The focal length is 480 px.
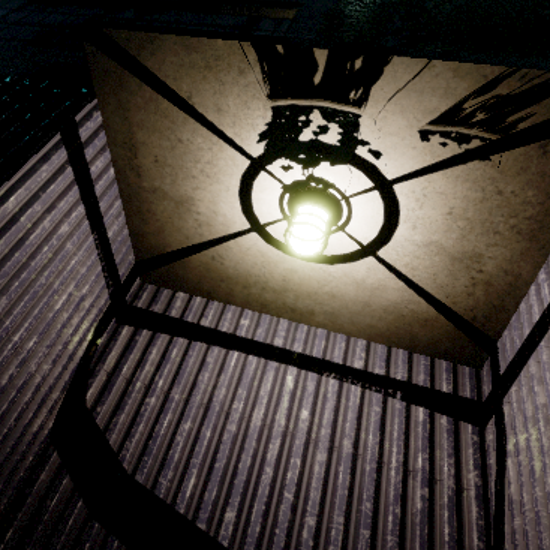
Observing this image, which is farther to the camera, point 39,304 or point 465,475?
point 465,475

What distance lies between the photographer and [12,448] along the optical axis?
3205mm

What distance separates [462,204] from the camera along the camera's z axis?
302cm

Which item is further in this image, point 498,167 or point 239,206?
point 239,206

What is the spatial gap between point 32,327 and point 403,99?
2.66 metres

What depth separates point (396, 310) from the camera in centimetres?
392

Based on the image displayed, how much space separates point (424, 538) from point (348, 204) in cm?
212

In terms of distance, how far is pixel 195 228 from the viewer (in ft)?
12.5

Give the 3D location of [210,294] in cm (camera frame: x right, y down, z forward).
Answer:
(-60, 16, 442)

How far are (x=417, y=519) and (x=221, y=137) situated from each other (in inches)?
108

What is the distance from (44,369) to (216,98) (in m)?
2.21

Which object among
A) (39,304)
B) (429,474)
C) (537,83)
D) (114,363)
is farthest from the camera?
(114,363)

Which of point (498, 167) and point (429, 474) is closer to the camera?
point (498, 167)

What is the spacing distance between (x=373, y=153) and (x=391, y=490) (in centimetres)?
230

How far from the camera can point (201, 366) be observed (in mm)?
4063

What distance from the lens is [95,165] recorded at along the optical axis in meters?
3.26

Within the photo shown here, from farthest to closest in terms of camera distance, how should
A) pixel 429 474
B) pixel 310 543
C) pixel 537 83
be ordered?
pixel 429 474
pixel 310 543
pixel 537 83

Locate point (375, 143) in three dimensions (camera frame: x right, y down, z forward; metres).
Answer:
(0.59, -0.79, 2.83)

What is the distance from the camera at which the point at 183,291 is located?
177 inches

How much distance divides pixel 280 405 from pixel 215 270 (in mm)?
1178

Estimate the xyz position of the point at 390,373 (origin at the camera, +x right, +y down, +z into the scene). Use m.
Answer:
(0.89, 0.74, 4.12)

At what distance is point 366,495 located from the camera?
140 inches

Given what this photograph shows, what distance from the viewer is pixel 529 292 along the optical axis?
3.40m
